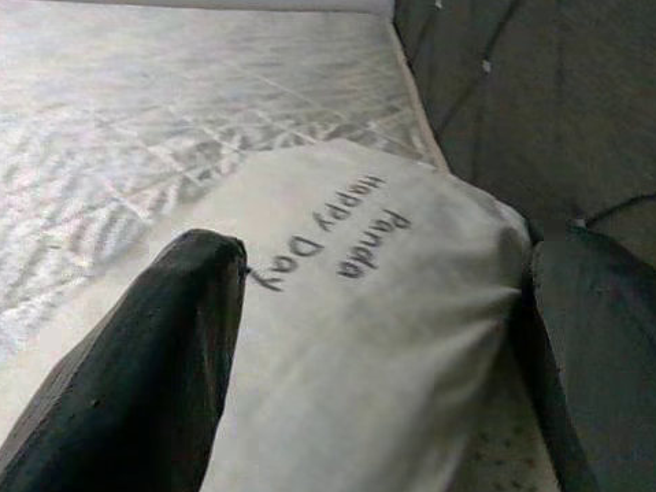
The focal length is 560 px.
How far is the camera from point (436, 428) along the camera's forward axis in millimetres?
332

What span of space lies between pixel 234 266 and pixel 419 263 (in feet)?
1.025

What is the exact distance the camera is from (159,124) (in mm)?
837

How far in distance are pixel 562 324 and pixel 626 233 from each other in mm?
289

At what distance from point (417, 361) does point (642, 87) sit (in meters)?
0.216

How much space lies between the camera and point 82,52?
101.3 centimetres

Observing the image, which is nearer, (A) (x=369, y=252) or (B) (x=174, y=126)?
(A) (x=369, y=252)

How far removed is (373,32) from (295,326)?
3.061ft

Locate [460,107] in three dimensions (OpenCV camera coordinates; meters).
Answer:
(0.168, -0.175, 0.690)

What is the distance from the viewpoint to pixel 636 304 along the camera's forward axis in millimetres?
73

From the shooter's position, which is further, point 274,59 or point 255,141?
point 274,59

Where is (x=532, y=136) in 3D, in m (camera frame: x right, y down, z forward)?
(0.181, -0.097, 0.483)

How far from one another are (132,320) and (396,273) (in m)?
0.322

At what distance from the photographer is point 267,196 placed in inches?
17.81

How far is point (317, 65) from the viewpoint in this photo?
1006 mm

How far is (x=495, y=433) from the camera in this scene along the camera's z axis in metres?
0.462

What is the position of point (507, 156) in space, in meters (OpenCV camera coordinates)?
(0.178, -0.088, 0.542)

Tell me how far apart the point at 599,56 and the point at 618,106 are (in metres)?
0.046

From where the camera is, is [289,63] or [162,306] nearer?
[162,306]

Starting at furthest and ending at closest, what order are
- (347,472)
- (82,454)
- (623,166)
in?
(623,166), (347,472), (82,454)

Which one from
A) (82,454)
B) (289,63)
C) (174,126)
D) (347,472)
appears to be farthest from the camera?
(289,63)

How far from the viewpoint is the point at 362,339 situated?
1.125 ft

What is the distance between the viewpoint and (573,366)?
0.090m
